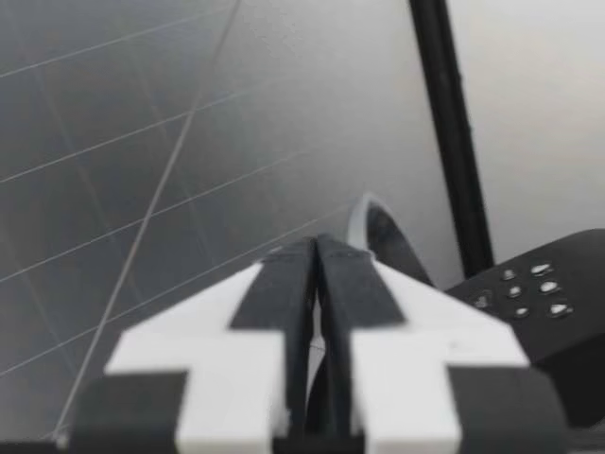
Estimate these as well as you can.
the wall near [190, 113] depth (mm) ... 354
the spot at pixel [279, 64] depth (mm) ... 375
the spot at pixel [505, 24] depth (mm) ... 460
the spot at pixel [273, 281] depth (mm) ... 89
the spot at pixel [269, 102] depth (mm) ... 377
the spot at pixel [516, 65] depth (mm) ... 473
